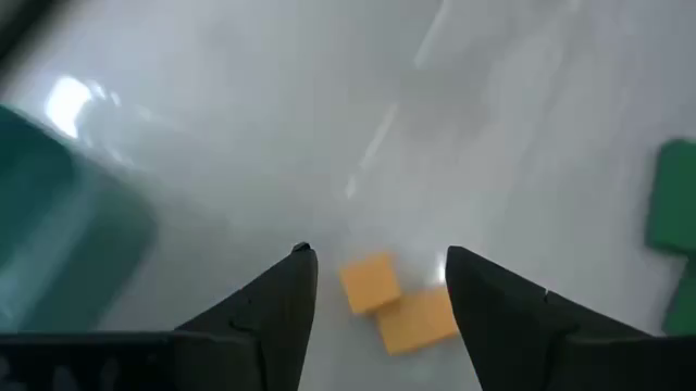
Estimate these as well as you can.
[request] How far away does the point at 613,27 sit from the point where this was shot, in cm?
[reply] 27.0cm.
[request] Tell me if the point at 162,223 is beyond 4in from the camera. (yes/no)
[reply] Yes.
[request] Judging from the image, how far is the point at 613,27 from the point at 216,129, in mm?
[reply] 314mm.
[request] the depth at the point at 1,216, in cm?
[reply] 24.7cm.
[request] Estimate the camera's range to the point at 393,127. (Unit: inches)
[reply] 10.1in.
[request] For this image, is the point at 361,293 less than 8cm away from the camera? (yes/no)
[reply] No.
